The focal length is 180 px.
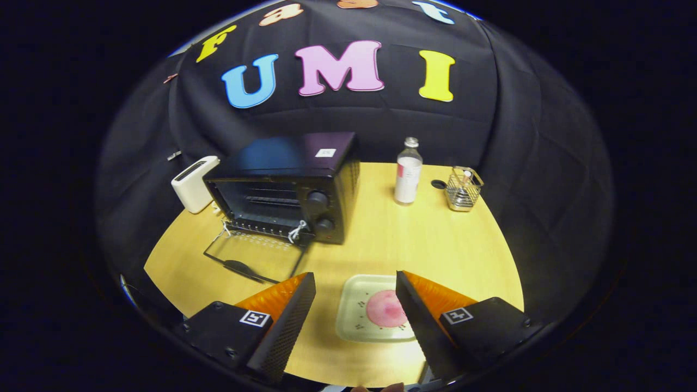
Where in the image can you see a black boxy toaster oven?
[288,184]

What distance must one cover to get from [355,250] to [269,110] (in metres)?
0.775

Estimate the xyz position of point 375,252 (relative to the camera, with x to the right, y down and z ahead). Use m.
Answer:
(0.047, 0.119, 0.356)

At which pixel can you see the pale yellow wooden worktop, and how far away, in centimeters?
[435,245], 35.2 centimeters

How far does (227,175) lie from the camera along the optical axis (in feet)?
0.991

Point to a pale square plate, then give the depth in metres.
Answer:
[356,310], 0.251 metres

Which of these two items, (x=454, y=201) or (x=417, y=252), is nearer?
(x=417, y=252)

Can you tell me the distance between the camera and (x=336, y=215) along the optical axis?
1.021 feet

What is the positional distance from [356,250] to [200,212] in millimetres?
627

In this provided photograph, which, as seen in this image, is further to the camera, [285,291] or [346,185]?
[346,185]

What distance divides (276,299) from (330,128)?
77.0 centimetres

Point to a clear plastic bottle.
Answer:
[408, 173]

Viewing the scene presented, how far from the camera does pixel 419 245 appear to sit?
1.175 feet

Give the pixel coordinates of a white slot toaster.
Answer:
(193,182)

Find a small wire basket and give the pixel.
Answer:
(463, 189)

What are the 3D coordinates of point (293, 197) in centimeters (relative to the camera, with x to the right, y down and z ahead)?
(-15.7, -1.7, 44.8)

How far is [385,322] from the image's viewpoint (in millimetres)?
224

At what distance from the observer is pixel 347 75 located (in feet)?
1.765

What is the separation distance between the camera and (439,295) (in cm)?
9.1

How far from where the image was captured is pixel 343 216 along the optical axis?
326 millimetres

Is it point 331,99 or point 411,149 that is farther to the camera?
point 331,99

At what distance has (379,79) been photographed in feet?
1.778

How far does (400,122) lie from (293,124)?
1.562 feet
